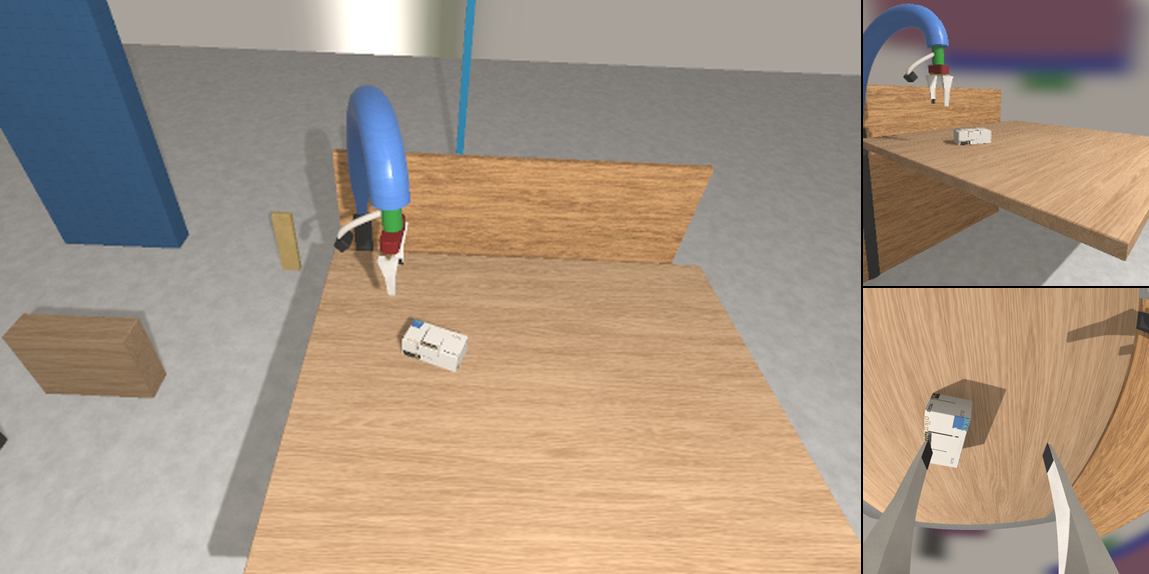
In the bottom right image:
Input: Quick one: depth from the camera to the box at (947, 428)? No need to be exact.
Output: Somewhere near 23 centimetres.
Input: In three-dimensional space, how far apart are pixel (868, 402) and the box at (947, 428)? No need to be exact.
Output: Straight line: 18 centimetres.
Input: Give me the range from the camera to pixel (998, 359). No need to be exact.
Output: Roughly 22 centimetres.
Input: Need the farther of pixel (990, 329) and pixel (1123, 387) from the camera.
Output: Pixel (1123, 387).
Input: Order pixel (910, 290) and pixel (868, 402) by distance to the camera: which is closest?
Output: Should be pixel (910, 290).
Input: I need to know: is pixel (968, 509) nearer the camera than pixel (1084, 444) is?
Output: no
